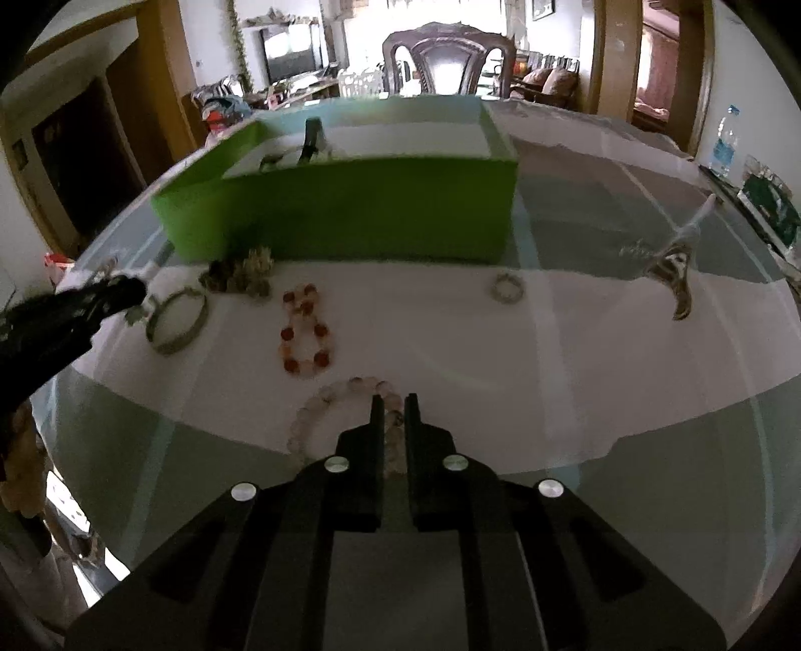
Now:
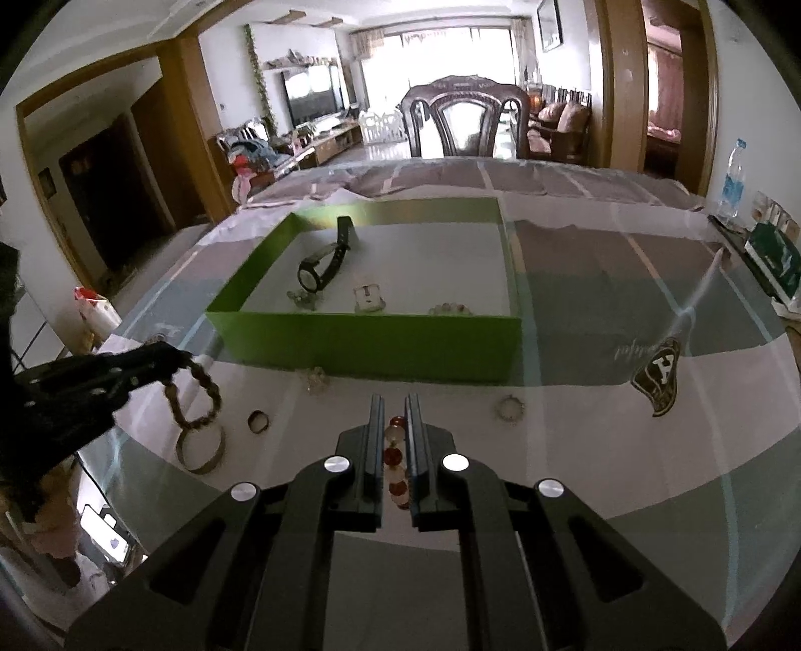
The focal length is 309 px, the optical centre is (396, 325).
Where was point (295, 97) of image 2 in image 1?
[273, 57]
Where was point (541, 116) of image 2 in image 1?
[526, 80]
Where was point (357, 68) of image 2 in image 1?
[339, 28]
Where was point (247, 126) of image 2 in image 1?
[222, 84]
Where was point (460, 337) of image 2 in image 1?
[442, 184]
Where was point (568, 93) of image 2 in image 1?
[556, 60]
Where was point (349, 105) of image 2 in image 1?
[328, 64]
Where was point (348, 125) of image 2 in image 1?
[326, 83]
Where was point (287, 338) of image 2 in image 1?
[234, 211]
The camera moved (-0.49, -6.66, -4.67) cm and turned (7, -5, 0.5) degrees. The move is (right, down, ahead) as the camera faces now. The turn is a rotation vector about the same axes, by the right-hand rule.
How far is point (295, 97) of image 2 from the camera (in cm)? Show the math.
Match in image 1: (273, 57)
Lens distortion: too large to triangulate
Depth ≈ 331.2 cm
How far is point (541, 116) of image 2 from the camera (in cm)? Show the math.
Match in image 1: (526, 80)
Lens distortion: too large to triangulate
Depth ≈ 241.0 cm
